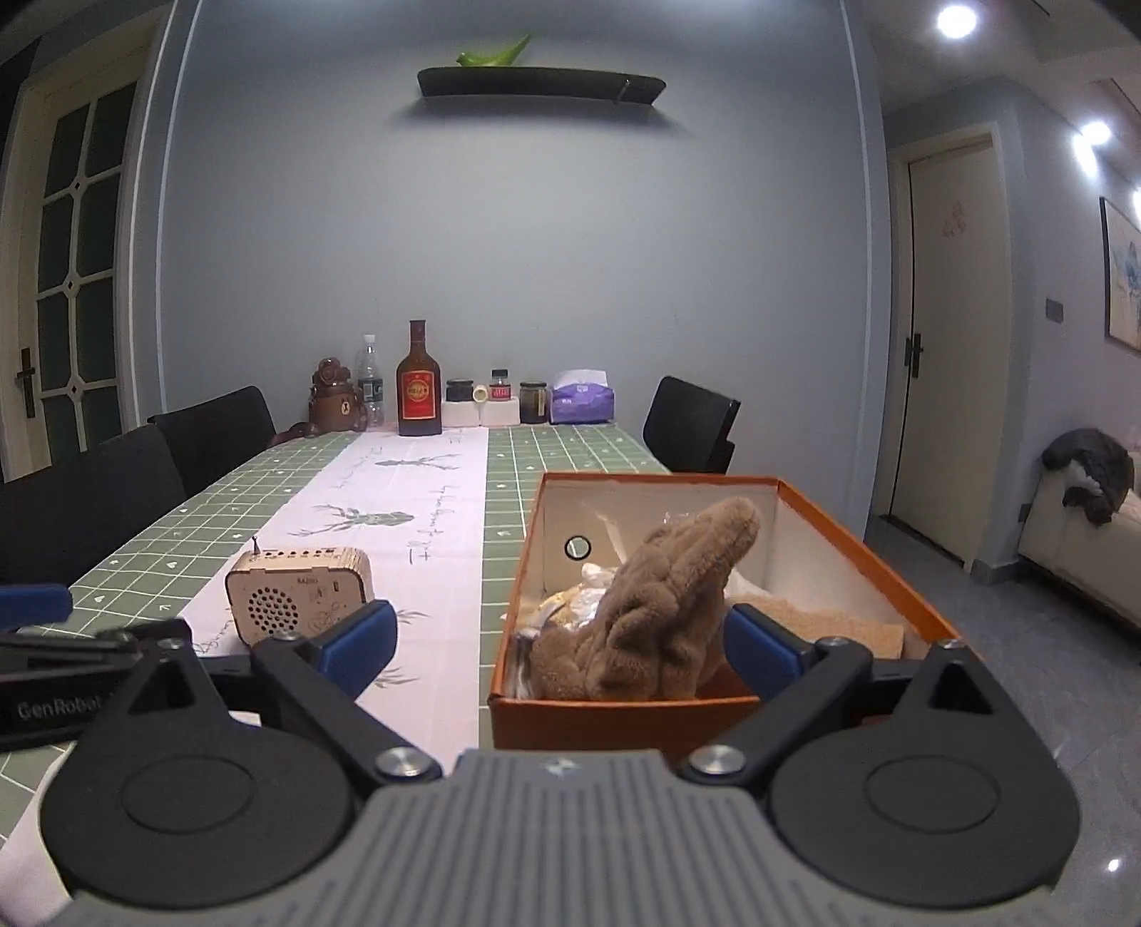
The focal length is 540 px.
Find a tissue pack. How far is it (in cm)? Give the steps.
Location: (582, 403)
Endpoints: (550, 396), (615, 396)
Size in pixels = 615 - 550 = 65 px
True size ≈ 15.2 cm
Distance from the camera = focal length × true size / size in pixels = 540 × 15.2 / 65 = 126.3 cm
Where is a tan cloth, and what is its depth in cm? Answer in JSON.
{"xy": [821, 621], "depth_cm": 26.3}
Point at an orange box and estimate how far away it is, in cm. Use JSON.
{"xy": [856, 564], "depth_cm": 30.7}
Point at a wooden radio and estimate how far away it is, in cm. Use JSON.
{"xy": [300, 592], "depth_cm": 36.1}
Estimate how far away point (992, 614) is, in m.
1.62
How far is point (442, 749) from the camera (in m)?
0.29
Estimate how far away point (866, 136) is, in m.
1.21
